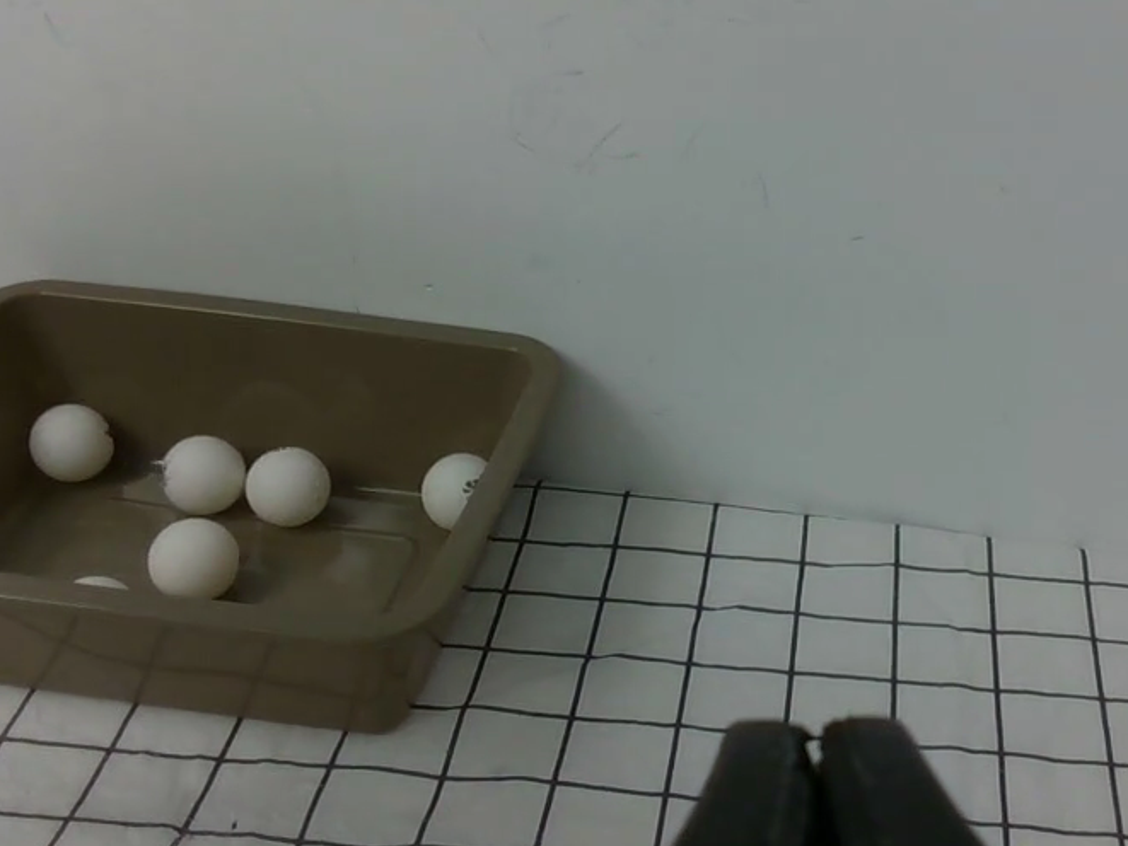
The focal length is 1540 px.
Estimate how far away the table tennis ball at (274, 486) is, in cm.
73.4
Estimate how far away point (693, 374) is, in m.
0.776
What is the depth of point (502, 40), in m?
0.684
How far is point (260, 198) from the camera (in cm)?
75.6
